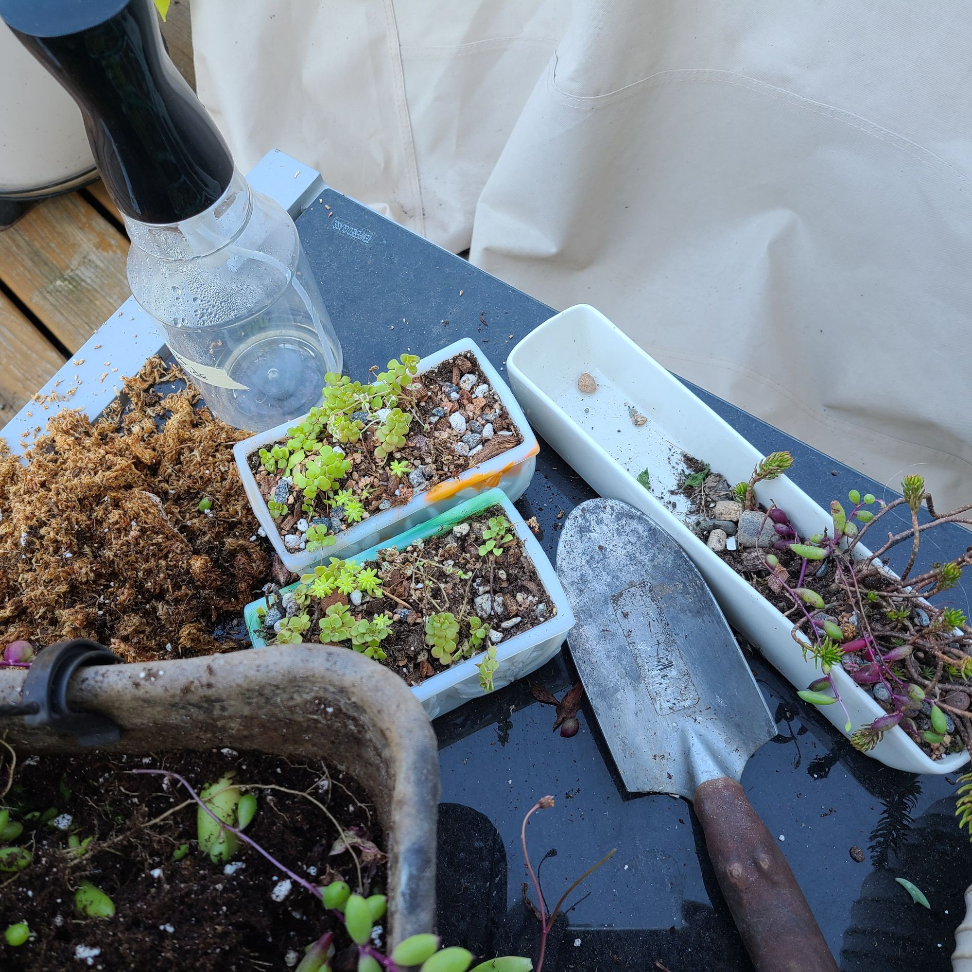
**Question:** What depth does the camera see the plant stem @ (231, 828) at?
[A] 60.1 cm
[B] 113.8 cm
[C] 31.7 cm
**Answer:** C

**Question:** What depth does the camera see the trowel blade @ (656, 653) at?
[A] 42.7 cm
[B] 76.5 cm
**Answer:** A

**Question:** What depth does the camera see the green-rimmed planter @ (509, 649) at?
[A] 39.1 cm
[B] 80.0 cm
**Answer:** A

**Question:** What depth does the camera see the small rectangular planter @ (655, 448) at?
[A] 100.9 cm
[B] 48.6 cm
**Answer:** B

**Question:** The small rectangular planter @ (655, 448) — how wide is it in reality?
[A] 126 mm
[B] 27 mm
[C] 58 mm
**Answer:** C

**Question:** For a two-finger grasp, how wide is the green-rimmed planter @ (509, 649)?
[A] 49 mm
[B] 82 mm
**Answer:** B

